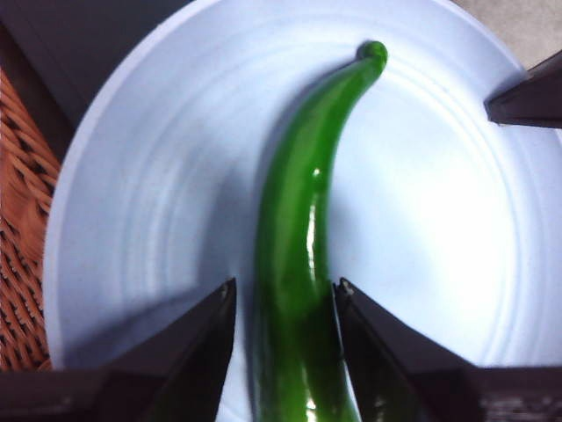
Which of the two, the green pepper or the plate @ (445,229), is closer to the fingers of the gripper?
Out of the green pepper and the plate, the TCP is closer to the green pepper.

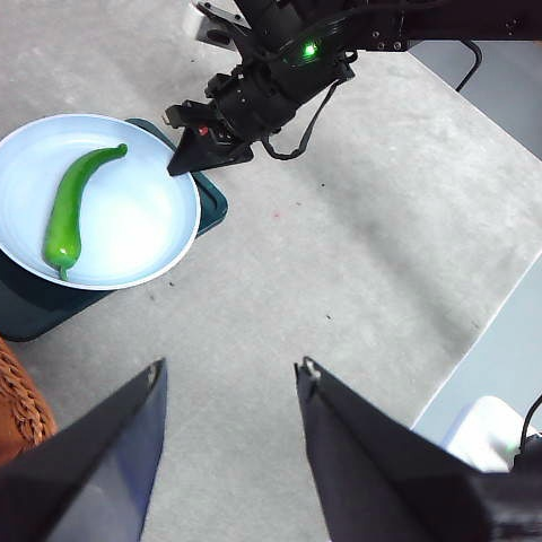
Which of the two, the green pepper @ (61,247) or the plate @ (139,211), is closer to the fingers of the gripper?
Out of the green pepper @ (61,247) and the plate, the TCP is closer to the green pepper.

